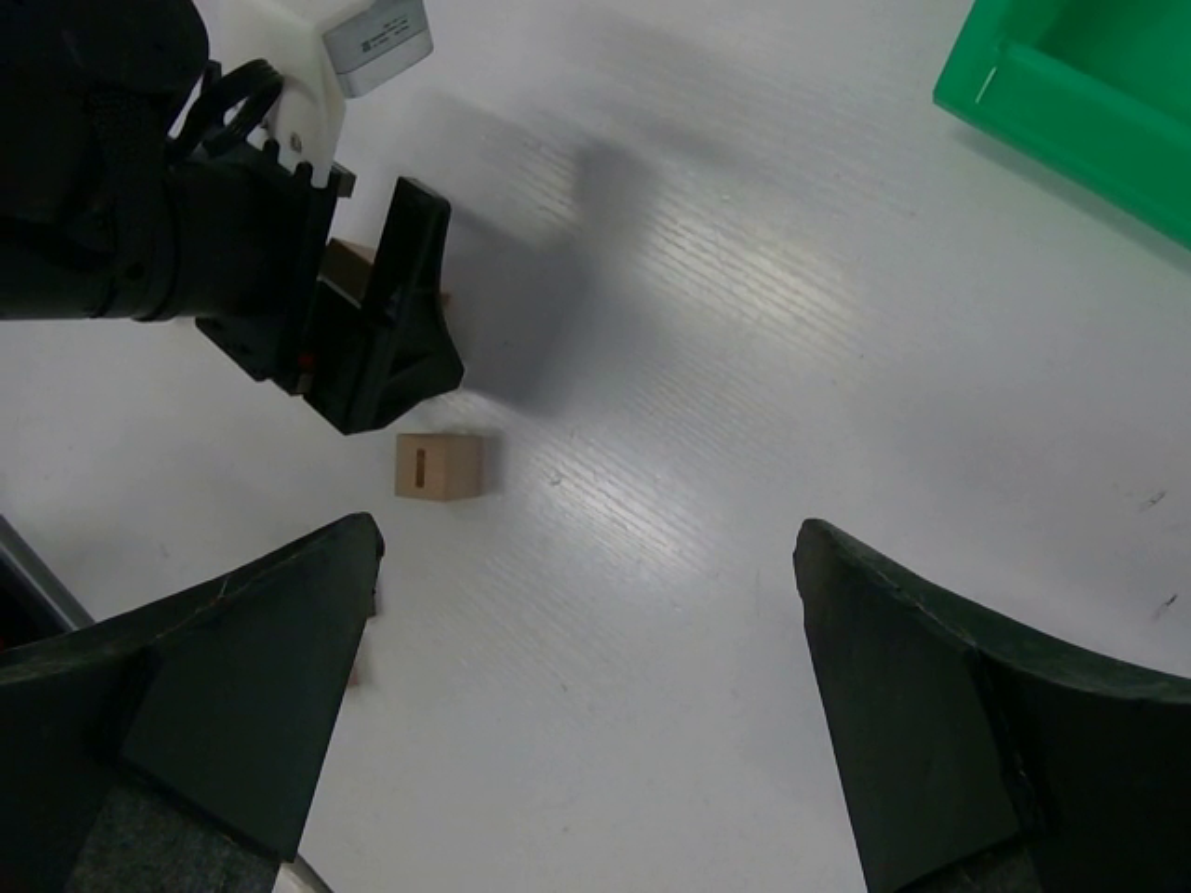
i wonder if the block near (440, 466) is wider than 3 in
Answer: No.
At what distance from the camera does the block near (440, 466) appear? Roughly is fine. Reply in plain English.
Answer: The block near (440, 466) sits 13 in from the camera.
